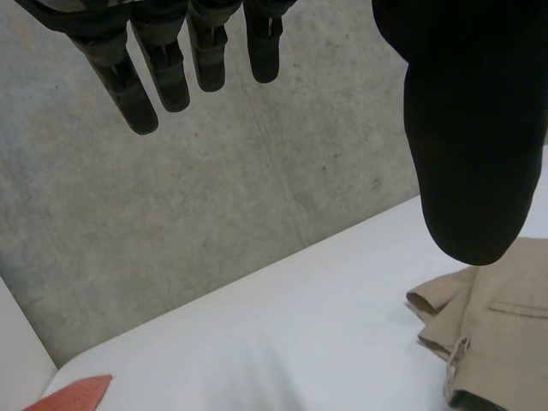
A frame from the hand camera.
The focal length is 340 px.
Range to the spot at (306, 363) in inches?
~15.6 in
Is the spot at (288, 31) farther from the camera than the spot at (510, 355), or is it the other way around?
the spot at (288, 31)
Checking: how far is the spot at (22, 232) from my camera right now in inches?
~24.6 in
